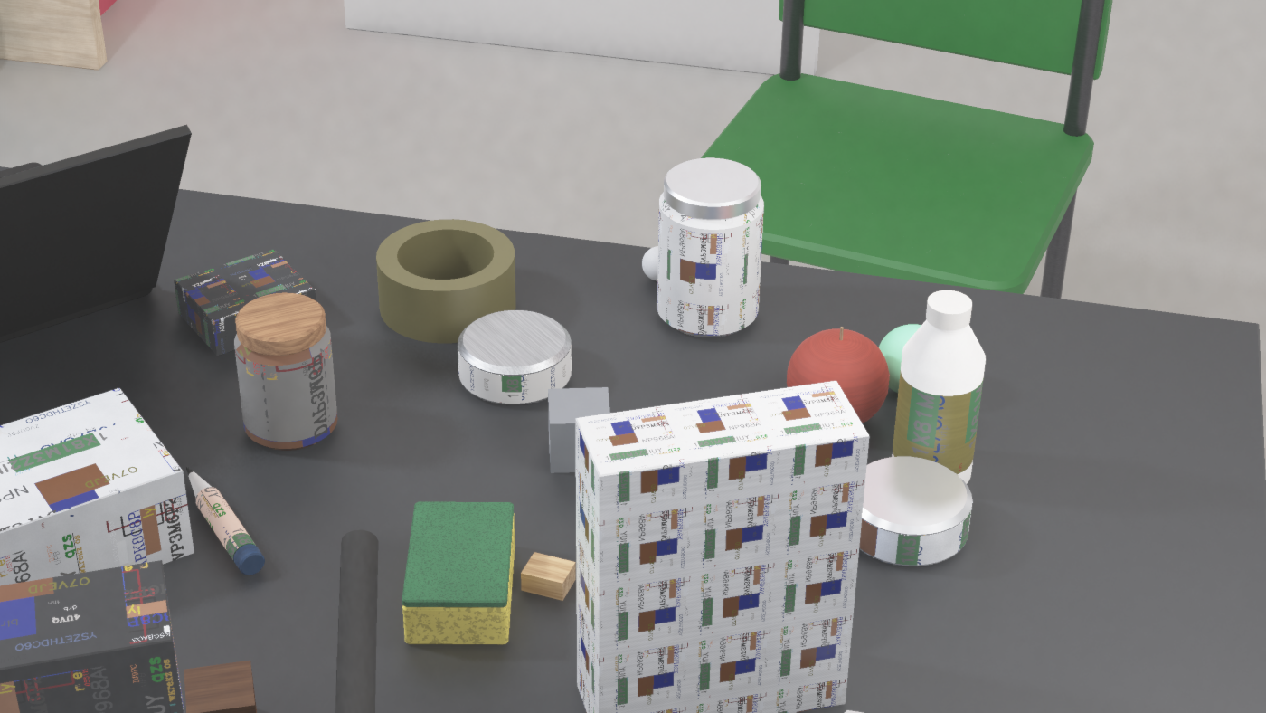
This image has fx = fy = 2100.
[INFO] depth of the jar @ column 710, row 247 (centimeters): 158
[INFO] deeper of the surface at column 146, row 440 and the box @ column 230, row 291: box @ column 230, row 291
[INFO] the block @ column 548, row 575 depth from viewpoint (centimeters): 137
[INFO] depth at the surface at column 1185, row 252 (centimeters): 329
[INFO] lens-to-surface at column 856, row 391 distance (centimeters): 150
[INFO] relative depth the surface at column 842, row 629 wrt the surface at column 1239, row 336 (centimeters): -39
